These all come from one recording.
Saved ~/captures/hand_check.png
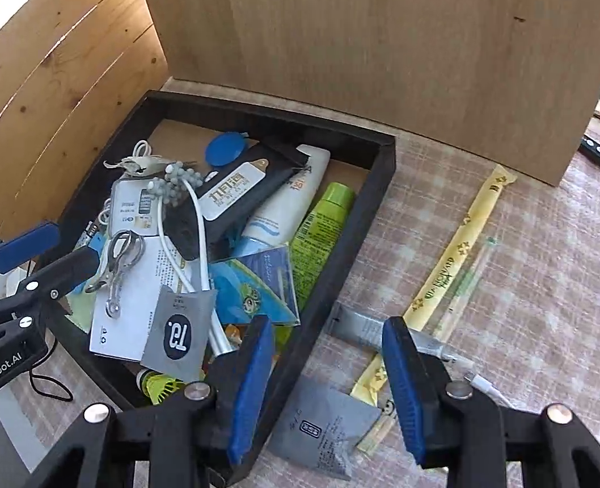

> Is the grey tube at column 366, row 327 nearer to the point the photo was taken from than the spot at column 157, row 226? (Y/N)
Y
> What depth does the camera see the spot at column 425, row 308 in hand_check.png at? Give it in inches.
Around 10.4 in
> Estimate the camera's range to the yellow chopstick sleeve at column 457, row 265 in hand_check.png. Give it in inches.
Around 10.6 in
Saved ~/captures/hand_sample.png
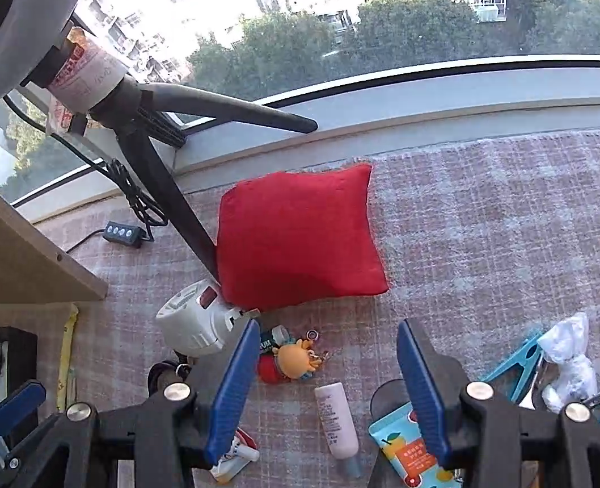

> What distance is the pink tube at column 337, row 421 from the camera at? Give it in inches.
Around 8.7 in
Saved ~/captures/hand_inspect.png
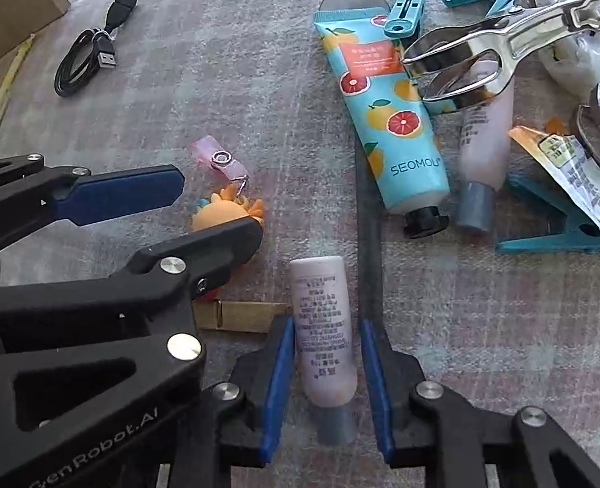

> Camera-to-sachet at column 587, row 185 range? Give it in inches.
Around 3.5 in
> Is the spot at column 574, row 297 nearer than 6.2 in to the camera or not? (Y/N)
Y
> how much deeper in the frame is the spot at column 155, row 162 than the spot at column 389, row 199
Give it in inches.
Around 2.1 in
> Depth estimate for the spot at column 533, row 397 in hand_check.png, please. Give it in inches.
Around 8.5 in
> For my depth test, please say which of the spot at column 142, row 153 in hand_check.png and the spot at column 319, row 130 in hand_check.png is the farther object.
The spot at column 142, row 153 in hand_check.png
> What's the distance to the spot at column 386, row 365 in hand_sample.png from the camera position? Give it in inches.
Around 8.9 in
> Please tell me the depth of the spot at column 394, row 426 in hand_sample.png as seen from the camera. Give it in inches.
Around 7.8 in
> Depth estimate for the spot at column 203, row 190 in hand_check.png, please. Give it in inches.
Around 13.2 in
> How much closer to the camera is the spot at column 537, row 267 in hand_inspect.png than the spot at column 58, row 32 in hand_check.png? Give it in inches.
8.5 in
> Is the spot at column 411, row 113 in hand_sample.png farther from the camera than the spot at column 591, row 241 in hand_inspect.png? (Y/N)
Y
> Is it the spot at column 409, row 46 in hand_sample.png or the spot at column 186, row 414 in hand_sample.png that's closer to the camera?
The spot at column 186, row 414 in hand_sample.png
